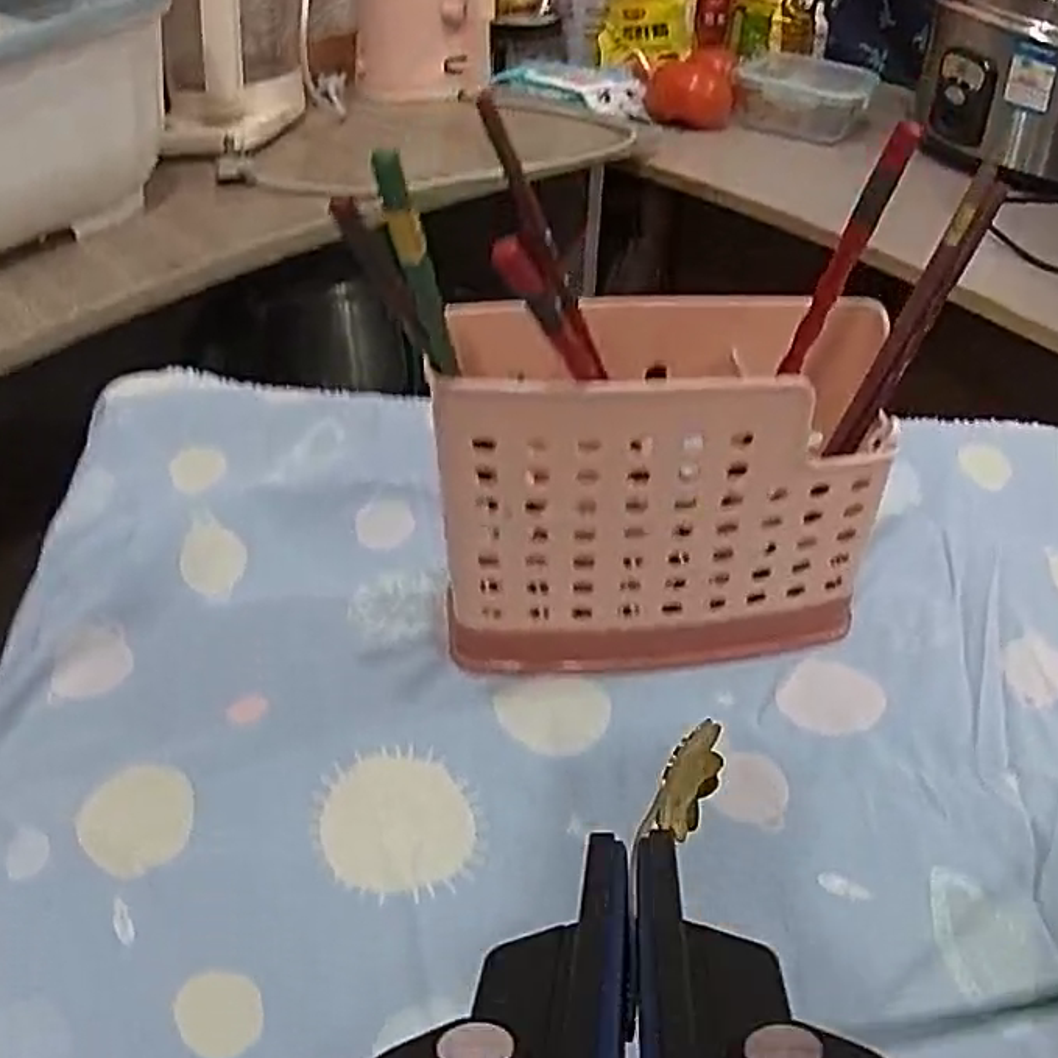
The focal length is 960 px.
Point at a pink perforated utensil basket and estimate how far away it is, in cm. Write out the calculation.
Position in the image: (659, 516)
Opposite edges: (441, 490), (887, 475)
Size in the image = √((887 − 441)² + (490 − 475)²) = 446 px
Real size ≈ 17.8 cm
Depth = focal length × real size / size in the image = 960 × 17.8 / 446 = 38.3 cm
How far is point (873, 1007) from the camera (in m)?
0.31
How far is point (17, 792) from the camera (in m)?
0.34
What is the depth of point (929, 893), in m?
0.35
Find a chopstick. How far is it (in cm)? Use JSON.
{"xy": [902, 136], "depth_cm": 26.5}
